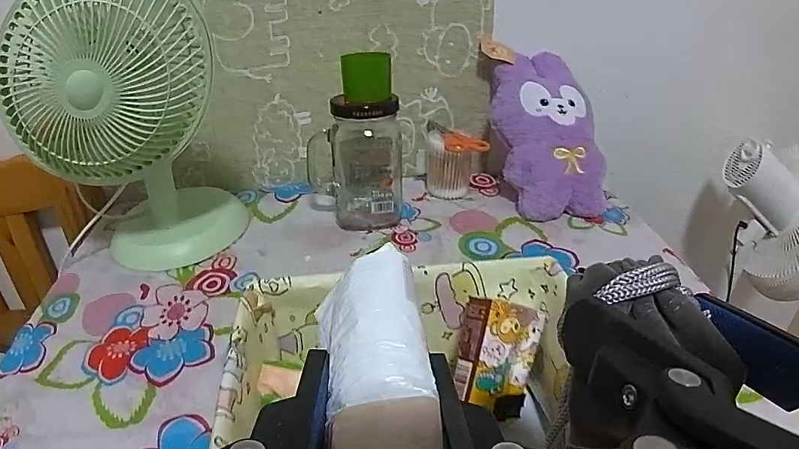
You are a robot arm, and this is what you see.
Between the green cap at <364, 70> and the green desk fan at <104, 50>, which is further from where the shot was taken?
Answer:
The green cap is farther.
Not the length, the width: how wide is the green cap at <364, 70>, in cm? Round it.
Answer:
I'd say 5 cm.
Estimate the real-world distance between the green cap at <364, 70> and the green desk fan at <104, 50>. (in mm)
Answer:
Around 243 mm.
